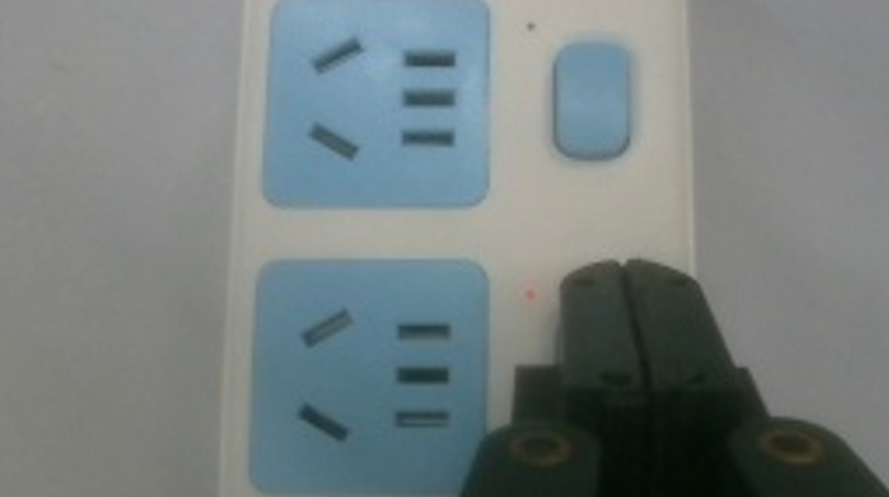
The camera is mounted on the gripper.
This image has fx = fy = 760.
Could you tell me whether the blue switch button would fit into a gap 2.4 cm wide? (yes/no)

yes

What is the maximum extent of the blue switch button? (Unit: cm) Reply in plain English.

Somewhere around 1.8 cm.

